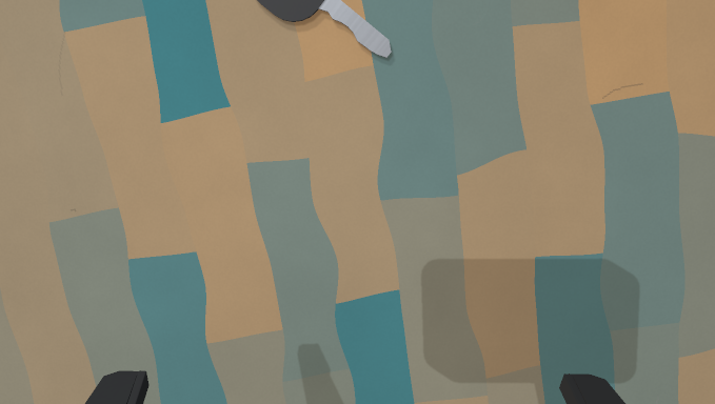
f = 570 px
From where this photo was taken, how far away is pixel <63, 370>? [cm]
about 21.1 cm

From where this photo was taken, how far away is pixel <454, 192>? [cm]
about 20.0 cm

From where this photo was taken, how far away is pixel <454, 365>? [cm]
about 21.4 cm

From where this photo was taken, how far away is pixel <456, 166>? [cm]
about 19.8 cm

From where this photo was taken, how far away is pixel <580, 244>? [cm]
about 20.5 cm

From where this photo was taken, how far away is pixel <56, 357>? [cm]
about 21.0 cm

